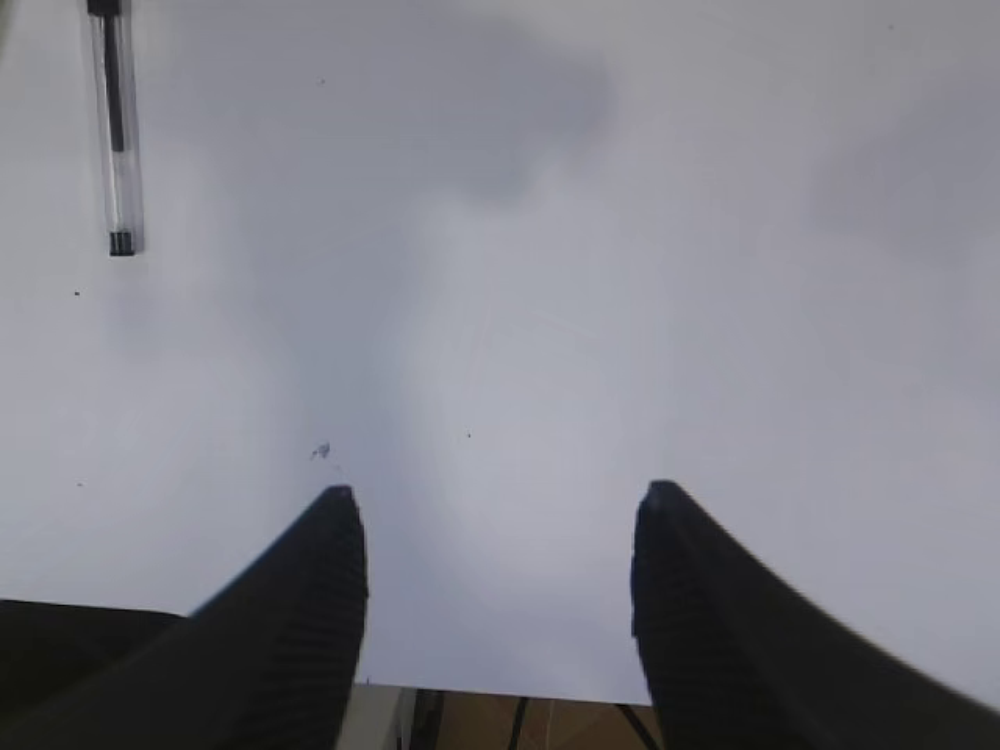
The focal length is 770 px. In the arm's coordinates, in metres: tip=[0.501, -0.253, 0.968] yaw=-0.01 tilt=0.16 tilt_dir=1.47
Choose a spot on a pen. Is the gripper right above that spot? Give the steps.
Pen: at (116, 94)
Where the gripper would land: (480, 292)
Gap right in the image ≈ -0.128 m
Gap up in the image ≈ 0.071 m
Image right, in the arm's axes = (cos(yaw), sin(yaw)) = (cos(-0.01), sin(-0.01)) = (1.000, -0.010)
Image up, in the arm's axes = (-sin(yaw), cos(yaw)) = (0.010, 1.000)
Move = gap right × image right + gap up × image up = -0.128 × (1.000, -0.010) + 0.071 × (0.010, 1.000) = (-0.127, 0.072) m
Goal = tip + move = (0.501, -0.253) + (-0.127, 0.072) = (0.374, -0.181) m
Length of the move = √((-0.127)² + 0.072²) = 0.146 m
Lined up (within 0.02 m)? 0.146 ≥ 0.02, so no
